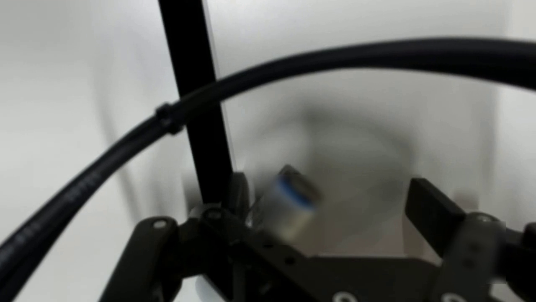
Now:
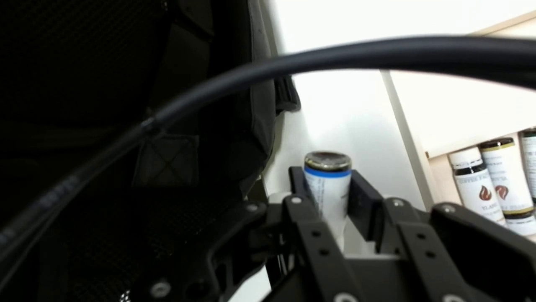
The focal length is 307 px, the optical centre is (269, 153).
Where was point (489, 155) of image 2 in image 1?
out of view
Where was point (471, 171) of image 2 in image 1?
out of view
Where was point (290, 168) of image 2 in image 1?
moved
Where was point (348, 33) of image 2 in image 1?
out of view
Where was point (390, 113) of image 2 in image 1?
out of view
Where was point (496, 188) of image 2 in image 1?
out of view
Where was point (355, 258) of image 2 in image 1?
on the gripper
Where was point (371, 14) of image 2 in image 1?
out of view
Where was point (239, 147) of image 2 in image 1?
out of view
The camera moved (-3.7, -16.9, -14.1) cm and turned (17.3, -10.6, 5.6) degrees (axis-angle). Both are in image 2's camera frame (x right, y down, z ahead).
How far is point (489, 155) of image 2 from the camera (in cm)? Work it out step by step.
Same point in image 1: out of view, so can't triangulate
Estimated depth ≈ 25.4 cm
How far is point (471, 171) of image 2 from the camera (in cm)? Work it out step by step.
Same point in image 1: out of view, so can't triangulate
Estimated depth ≈ 25.1 cm
